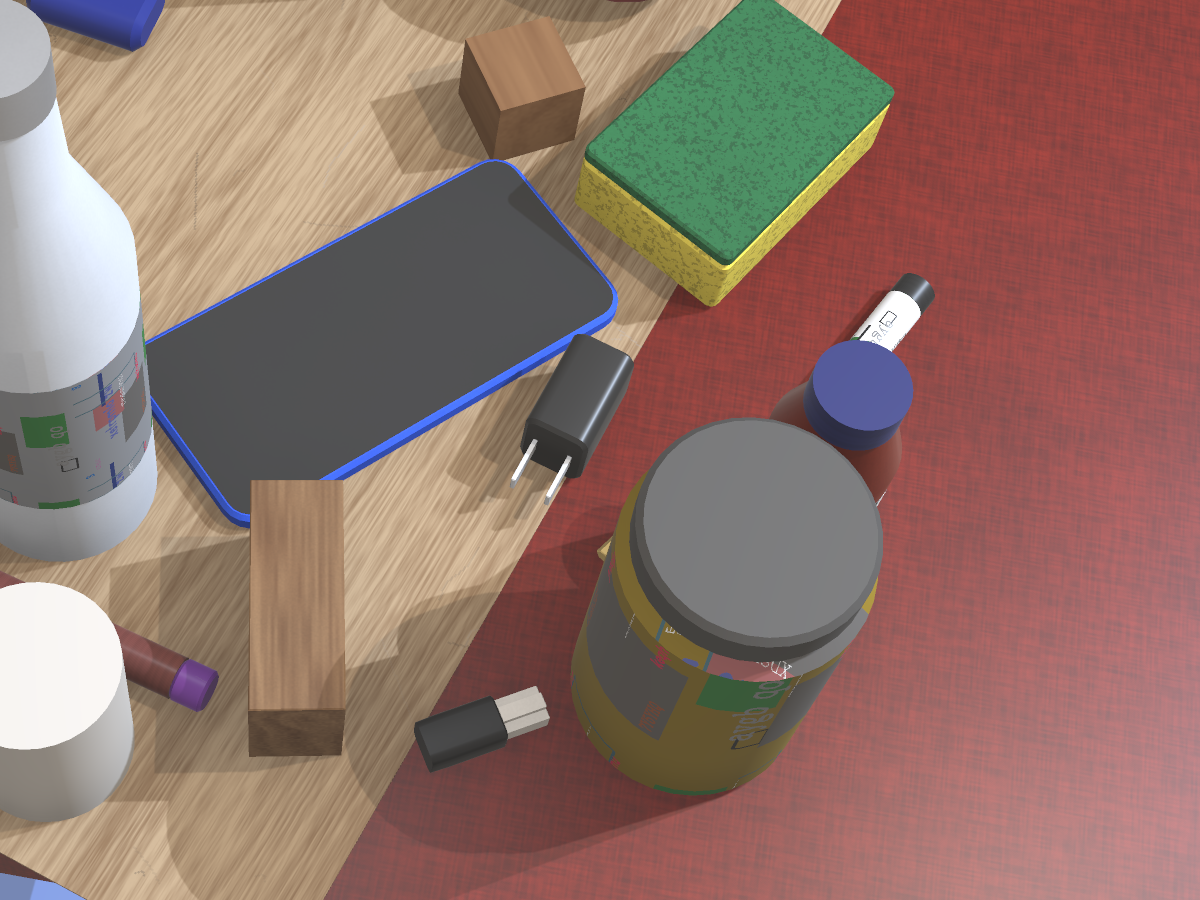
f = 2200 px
Give me the longest visible dimension of the block seen at (296, 618). Give it in inches.
3.4 in.
What's the overall length of the phone seen at (374, 336) in inches?
6.3 in.
How wide do my fingers need to spread to hold the block seen at (296, 618) in inches?
1.1 in.
The block seen at (296, 618) or the sponge seen at (732, 147): which one is nearer the camera?
The block.
Let me check the distance from the plug seen at (575, 409) to the sponge seen at (732, 147). Give it in inches.
4.6 in.
